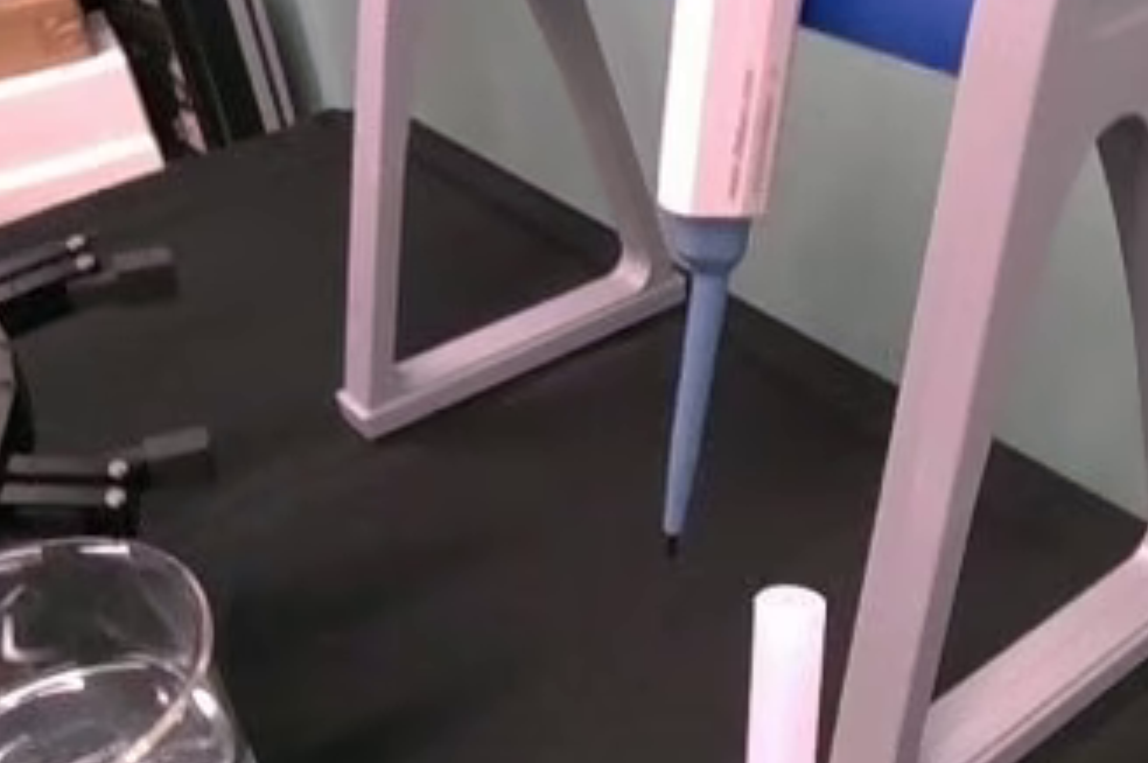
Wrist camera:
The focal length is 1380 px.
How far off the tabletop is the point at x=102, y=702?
8.7 centimeters
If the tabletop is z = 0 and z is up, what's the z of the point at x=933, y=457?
12.1 centimeters
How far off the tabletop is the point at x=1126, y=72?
20.0 centimeters
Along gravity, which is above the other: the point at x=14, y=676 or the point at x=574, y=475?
The point at x=14, y=676
